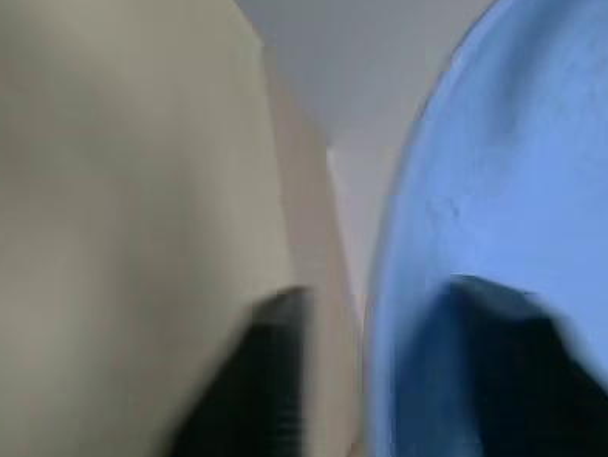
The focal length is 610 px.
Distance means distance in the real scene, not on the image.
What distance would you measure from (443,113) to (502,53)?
0.86 inches

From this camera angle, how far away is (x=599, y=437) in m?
0.064

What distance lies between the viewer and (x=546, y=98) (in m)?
0.122

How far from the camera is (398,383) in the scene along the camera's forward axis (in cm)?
8.2

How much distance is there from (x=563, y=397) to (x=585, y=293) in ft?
0.187

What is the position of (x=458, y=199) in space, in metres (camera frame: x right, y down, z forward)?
(0.027, -0.005, 0.106)

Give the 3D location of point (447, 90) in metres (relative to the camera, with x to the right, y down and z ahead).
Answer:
(0.023, -0.022, 0.097)

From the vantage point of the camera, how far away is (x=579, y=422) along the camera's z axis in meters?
0.065

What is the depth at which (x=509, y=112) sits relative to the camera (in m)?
0.115

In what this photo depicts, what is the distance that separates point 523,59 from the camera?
0.377ft

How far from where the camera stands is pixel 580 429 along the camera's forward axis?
0.065 meters

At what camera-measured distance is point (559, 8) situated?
116mm

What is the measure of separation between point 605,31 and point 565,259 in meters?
0.047

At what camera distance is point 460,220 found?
0.105m

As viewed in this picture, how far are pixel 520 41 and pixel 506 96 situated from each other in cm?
1.0

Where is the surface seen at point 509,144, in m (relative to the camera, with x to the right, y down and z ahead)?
(0.039, -0.016, 0.116)
